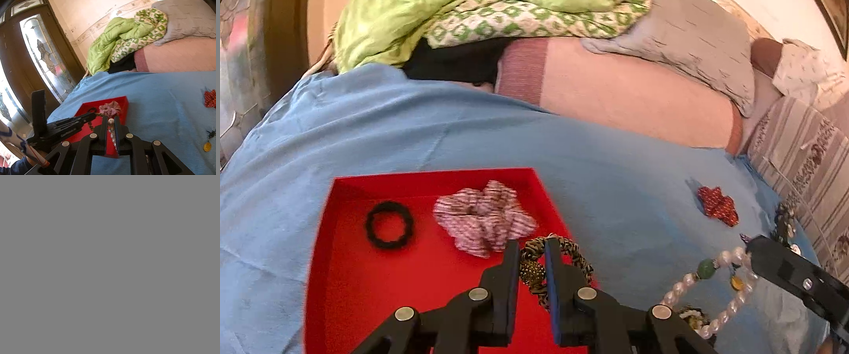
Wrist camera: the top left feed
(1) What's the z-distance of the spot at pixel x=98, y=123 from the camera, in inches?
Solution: 12.6 in, roughly.
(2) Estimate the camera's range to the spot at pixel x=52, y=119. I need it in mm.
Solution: Depth: 505 mm.
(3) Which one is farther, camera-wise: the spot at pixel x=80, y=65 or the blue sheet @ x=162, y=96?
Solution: Probably the spot at pixel x=80, y=65.
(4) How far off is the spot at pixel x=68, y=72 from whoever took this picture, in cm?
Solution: That's 113.0 cm.
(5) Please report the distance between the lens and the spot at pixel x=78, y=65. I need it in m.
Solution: Approximately 1.234 m.
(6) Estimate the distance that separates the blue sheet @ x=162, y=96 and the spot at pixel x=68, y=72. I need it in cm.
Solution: About 114.7 cm.
